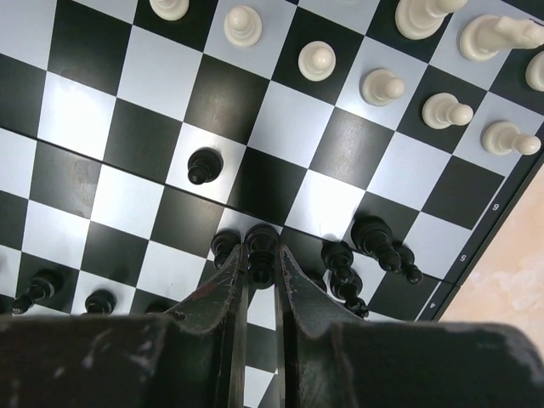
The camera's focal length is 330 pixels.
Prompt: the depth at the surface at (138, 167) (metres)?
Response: Around 0.161 m.

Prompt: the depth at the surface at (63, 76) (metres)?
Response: Around 0.147 m.

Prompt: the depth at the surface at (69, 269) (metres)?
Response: Around 0.181 m.

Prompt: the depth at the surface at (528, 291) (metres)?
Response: Around 0.207 m.

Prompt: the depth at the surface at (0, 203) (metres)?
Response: Around 0.168 m.

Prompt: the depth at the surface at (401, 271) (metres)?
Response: Around 0.170 m.

